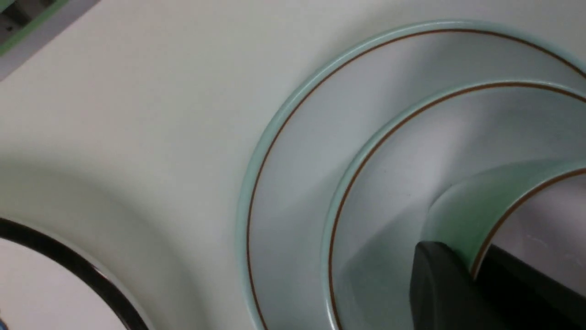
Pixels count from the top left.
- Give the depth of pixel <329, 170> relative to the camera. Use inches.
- About 7.0 inches.
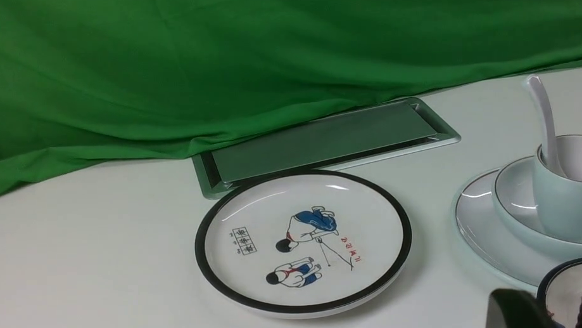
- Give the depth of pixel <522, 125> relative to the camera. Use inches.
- About 26.3 inches.
